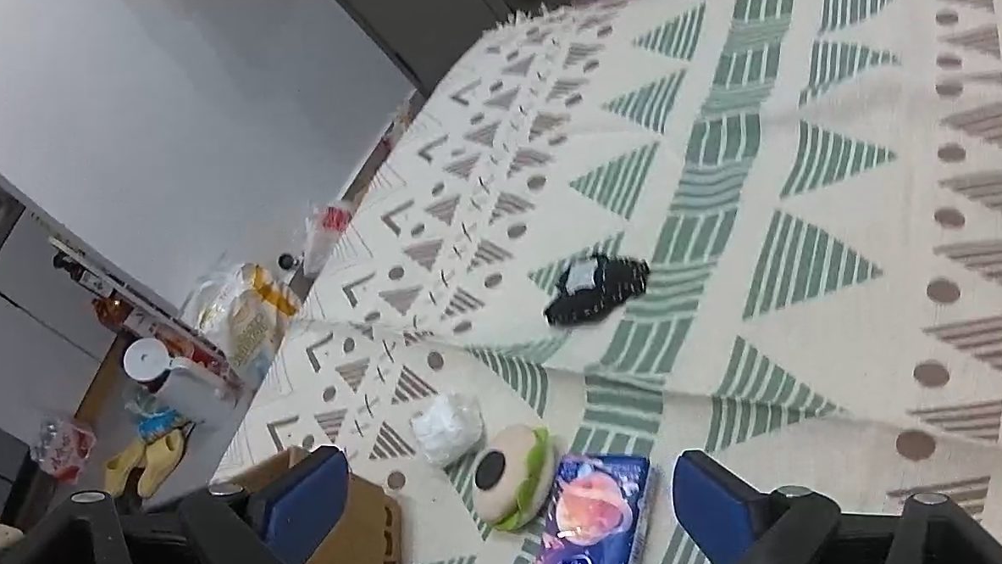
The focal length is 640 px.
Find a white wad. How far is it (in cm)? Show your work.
Position in the image: (445, 427)
Opposite edges: (417, 443), (480, 411)
Size in pixels = √((480 − 417)² + (443 − 411)²) = 71 px
Physical size ≈ 4.6 cm
Depth = focal length × physical size ÷ size in pixels = 640 × 4.6 ÷ 71 = 41.5 cm
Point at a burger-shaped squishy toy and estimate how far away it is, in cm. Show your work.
Position in the image: (514, 476)
Opposite edges: (500, 531), (524, 424)
Size in pixels = √((524 − 500)² + (531 − 424)²) = 110 px
Physical size ≈ 6.2 cm
Depth = focal length × physical size ÷ size in pixels = 640 × 6.2 ÷ 110 = 36.1 cm
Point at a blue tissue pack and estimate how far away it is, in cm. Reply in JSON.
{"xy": [597, 531], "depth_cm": 29.2}
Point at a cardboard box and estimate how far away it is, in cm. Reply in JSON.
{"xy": [356, 552], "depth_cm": 35.9}
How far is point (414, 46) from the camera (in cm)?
163.9
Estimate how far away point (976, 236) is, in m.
0.26
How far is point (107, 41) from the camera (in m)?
1.16
